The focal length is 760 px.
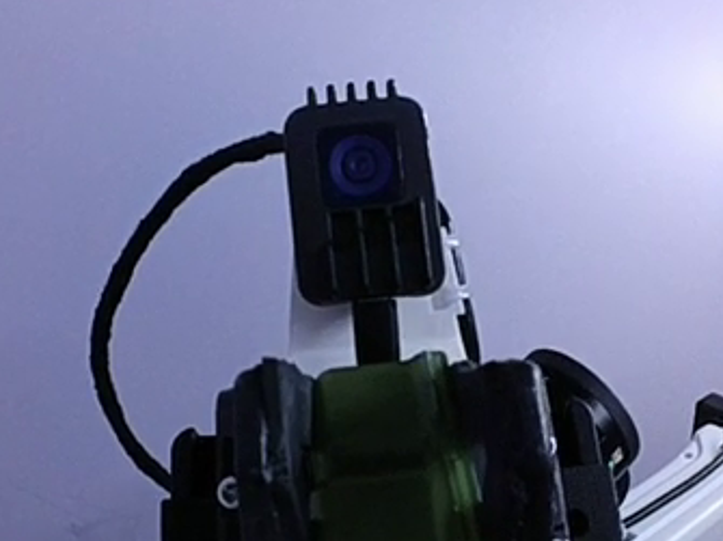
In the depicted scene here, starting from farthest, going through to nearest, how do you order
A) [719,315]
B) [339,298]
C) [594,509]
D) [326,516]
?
[719,315], [339,298], [594,509], [326,516]

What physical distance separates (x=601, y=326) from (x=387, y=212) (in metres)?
0.429

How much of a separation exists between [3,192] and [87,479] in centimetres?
24.2

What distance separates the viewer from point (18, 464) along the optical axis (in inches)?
22.35

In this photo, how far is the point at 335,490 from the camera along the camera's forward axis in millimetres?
102

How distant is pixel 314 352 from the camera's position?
18.3 centimetres

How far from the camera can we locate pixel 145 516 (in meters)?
0.566

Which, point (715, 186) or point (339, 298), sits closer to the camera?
point (339, 298)

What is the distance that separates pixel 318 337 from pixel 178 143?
423 mm

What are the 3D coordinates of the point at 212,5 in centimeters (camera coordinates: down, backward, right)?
(-21.0, -57.0, -11.5)

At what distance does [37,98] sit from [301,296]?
0.481 meters

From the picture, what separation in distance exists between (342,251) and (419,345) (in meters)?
0.030

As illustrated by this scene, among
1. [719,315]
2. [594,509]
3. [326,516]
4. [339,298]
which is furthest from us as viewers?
[719,315]

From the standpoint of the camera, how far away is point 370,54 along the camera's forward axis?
1.865 ft

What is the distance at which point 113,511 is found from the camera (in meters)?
0.566

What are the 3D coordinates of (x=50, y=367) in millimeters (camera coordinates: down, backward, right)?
(75, -569, -247)

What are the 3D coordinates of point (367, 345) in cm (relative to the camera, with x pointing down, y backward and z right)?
(1.8, -18.0, 0.2)

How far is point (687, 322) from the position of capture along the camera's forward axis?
1.850 feet

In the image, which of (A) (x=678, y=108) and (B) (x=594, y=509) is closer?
(B) (x=594, y=509)

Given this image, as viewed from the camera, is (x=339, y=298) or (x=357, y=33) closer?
(x=339, y=298)

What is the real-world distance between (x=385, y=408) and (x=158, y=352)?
48.1cm

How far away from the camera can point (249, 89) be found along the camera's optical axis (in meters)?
0.569

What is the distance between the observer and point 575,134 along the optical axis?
567 millimetres
